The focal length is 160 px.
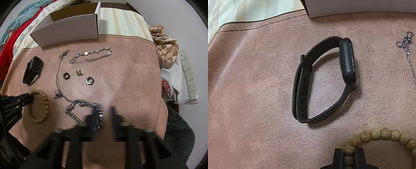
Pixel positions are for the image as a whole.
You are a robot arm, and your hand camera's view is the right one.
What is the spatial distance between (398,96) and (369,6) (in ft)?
0.36

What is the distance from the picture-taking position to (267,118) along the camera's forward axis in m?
0.15

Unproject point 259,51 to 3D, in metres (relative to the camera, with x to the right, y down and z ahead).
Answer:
(-0.062, -0.039, 0.175)

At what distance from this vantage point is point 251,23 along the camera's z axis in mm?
194

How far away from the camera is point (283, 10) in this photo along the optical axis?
191mm

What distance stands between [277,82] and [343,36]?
82mm

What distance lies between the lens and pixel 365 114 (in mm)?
128

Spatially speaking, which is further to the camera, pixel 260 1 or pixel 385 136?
pixel 260 1

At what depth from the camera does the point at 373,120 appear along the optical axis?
0.410ft

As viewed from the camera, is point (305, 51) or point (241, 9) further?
point (241, 9)

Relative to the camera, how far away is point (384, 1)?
0.495 feet

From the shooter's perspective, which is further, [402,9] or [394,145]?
[402,9]

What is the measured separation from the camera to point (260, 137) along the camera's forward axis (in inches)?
5.61

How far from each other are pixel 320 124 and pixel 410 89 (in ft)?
0.30

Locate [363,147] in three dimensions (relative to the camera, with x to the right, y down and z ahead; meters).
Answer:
(0.041, 0.051, 0.116)

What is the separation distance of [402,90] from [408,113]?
0.02 metres

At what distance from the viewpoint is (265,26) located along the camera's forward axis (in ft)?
0.61

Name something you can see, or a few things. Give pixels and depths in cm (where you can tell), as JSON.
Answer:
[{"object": "black smartwatch", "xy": [326, 79], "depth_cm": 14.7}, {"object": "tan bead bracelet", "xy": [415, 155]}, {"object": "pink mat", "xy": [244, 117], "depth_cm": 15.3}]
